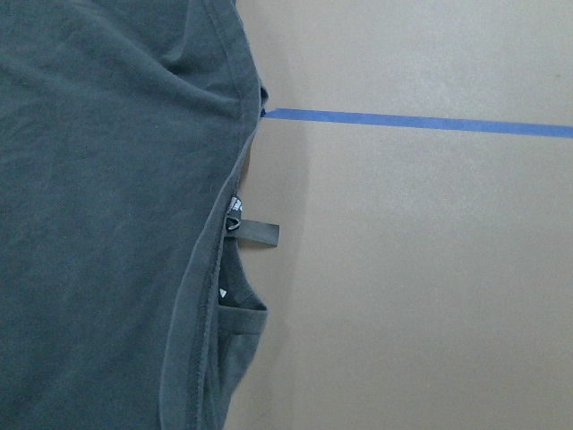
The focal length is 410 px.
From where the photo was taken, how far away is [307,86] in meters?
0.349

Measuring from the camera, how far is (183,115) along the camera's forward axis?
341 mm

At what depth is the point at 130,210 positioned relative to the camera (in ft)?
1.038

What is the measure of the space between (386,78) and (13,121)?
31.8 cm

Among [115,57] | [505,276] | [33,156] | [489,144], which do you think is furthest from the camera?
[115,57]

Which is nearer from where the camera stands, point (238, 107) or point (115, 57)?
point (238, 107)

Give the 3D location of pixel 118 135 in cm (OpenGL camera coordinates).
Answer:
(-13.9, 6.4, -34.0)

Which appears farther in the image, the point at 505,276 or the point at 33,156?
the point at 33,156

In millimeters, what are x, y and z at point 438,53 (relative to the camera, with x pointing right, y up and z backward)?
(127, 135, -349)

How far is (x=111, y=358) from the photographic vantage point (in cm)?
27.9

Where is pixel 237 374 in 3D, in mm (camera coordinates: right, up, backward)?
(-33, -105, -270)

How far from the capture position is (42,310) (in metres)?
0.295

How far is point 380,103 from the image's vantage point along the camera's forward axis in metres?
0.336

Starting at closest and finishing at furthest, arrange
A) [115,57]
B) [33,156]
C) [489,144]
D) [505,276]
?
[505,276], [489,144], [33,156], [115,57]

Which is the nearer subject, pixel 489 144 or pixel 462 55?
pixel 489 144

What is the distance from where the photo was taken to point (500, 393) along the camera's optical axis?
0.254 metres

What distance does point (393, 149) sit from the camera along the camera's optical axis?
32.0 centimetres

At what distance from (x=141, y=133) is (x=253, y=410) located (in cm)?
22.9

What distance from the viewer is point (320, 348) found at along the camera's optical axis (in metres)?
0.273

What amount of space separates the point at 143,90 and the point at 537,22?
0.341 m

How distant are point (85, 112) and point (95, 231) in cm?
10.9

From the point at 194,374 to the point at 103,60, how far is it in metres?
0.279

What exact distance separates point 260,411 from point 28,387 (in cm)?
15.9
